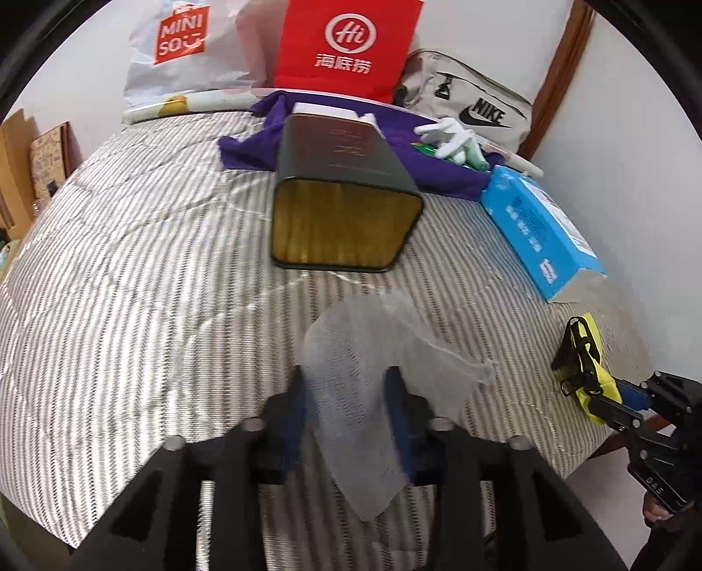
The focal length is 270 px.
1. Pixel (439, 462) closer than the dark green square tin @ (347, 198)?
yes
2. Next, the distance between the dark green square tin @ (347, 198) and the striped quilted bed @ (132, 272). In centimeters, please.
14.1
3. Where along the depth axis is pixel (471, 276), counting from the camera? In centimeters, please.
20.0
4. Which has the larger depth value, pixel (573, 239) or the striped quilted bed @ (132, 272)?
pixel (573, 239)
